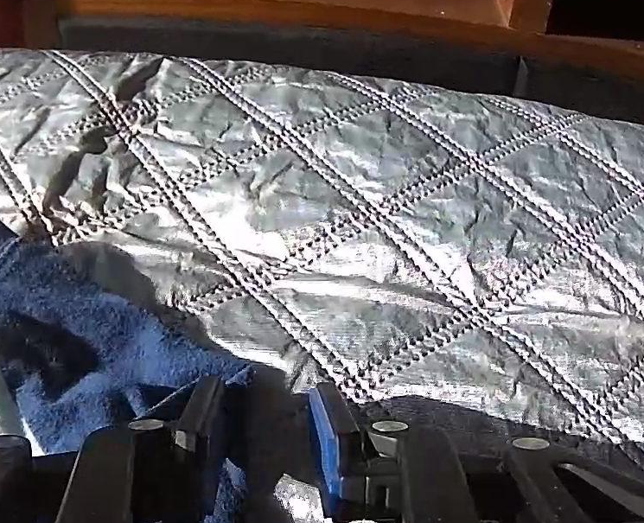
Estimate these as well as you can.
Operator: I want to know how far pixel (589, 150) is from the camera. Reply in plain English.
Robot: Maybe 256 mm.
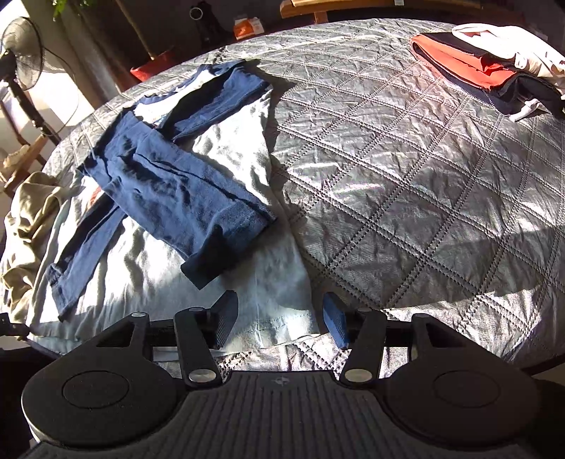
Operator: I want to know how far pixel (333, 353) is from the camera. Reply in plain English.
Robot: Maybe 153 mm.
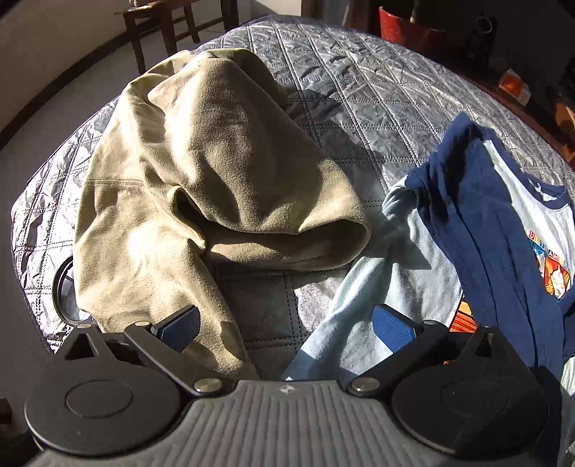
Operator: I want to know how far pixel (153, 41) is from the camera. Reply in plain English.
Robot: Maybe 1259 mm.
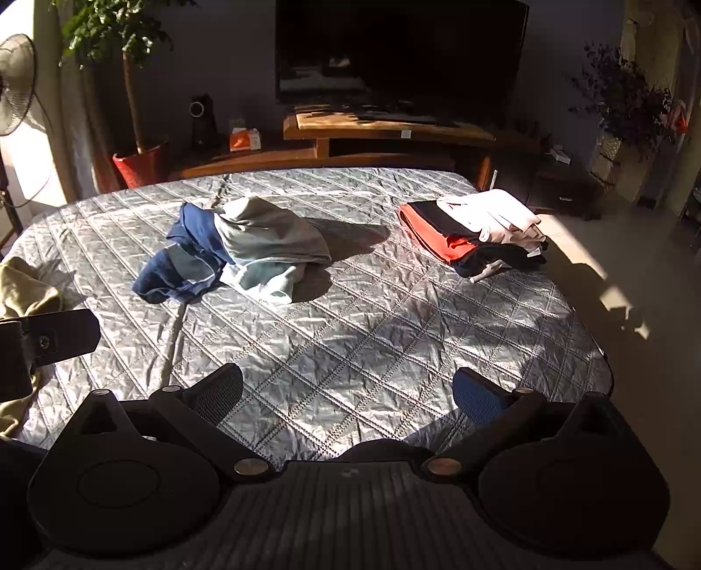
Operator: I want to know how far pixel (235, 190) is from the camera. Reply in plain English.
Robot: Maybe 662 mm.
